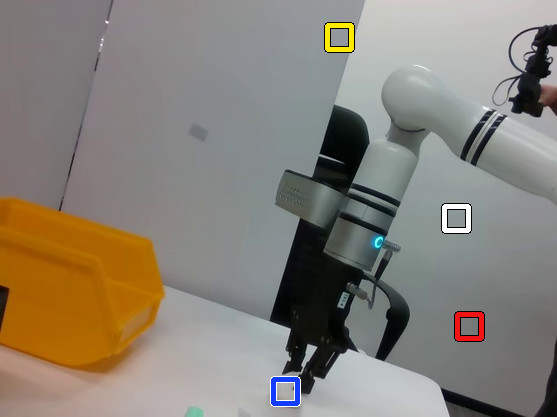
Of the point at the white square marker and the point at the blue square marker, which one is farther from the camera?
the point at the white square marker
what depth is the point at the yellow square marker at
approximately 85.5 centimeters
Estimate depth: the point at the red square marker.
approximately 265.6 centimeters
